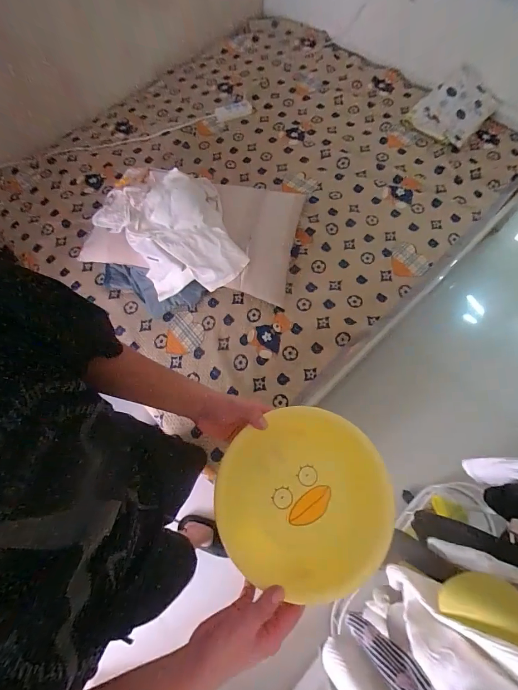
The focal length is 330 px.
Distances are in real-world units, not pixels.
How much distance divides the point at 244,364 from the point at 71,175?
1.173 meters

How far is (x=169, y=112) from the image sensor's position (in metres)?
1.578

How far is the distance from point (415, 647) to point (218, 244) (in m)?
1.047

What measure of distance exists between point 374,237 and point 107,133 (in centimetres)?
130.8

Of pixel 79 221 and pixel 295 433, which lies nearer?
pixel 295 433

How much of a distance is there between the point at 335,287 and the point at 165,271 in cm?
61.5

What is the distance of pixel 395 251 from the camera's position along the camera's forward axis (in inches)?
51.47

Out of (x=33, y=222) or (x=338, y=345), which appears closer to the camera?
(x=338, y=345)

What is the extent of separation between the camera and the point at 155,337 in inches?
46.86

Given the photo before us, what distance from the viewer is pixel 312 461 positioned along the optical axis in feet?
1.686

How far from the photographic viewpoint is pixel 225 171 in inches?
58.48

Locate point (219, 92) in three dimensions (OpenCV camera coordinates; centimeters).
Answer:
(-19.0, -120.7, 158.5)

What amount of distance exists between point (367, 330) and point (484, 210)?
2.570 feet

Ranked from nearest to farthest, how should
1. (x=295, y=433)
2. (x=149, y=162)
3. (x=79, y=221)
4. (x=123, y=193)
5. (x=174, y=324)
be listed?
(x=295, y=433), (x=123, y=193), (x=174, y=324), (x=79, y=221), (x=149, y=162)

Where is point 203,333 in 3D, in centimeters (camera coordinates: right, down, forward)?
(-19.9, -4.3, 118.9)

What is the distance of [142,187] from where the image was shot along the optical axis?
103.7cm

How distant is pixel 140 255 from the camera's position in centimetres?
108.7

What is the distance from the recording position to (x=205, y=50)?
1.638 meters

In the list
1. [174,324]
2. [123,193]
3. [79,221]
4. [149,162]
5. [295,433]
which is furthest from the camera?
[149,162]

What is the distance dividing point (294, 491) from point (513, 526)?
43.3 centimetres

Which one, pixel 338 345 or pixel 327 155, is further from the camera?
pixel 327 155

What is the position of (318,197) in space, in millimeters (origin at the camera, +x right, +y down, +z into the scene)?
(249, -617, 1391)

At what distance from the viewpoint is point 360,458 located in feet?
1.580
